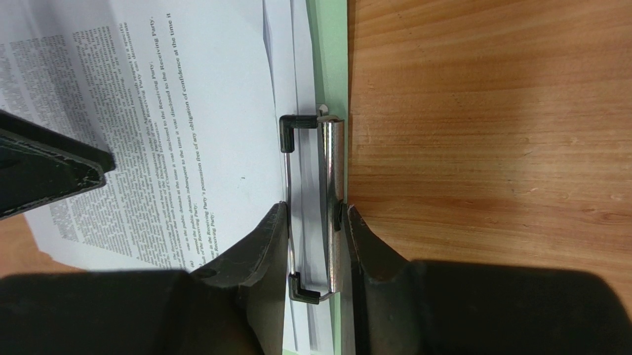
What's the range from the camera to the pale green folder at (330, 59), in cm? 12.9 centimeters
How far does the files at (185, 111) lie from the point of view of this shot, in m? 0.171 meters
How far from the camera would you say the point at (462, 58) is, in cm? 11.2 centimeters
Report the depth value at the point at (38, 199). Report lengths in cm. 15.4 centimeters
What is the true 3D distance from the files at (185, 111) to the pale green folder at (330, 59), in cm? 8.7 centimeters
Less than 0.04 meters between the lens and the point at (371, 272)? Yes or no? no
